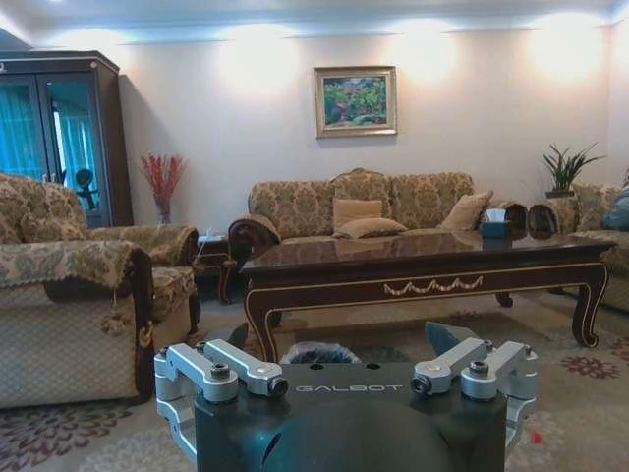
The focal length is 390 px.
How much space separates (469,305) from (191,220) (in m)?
2.596

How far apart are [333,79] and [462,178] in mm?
1585

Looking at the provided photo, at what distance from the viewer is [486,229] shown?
215.2 cm

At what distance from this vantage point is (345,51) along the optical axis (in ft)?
12.517

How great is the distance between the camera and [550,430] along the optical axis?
1.266m

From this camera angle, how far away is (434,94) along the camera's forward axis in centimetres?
392.2

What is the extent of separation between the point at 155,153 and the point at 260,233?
1.609m

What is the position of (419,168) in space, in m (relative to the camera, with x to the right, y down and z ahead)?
(1.050, -0.755, 3.971)

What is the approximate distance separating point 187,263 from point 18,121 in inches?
92.45

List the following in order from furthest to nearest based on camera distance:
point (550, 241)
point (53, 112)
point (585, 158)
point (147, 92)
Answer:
point (585, 158) > point (147, 92) > point (53, 112) > point (550, 241)

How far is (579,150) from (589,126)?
0.275 meters

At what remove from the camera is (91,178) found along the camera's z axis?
11.140 feet

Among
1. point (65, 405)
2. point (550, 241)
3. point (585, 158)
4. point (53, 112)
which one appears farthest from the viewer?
point (585, 158)

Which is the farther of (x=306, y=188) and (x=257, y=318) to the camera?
(x=306, y=188)

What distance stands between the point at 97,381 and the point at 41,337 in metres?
0.272

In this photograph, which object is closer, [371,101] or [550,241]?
[550,241]

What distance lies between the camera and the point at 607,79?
405.4cm

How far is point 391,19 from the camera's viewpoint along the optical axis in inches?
150.34

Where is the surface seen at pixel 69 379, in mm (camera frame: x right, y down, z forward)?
(-978, 540, 1526)

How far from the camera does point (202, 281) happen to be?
3490 mm

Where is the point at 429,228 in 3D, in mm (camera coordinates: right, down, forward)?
(1056, -129, 3619)

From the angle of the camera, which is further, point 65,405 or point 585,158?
point 585,158

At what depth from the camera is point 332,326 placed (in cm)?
245.3
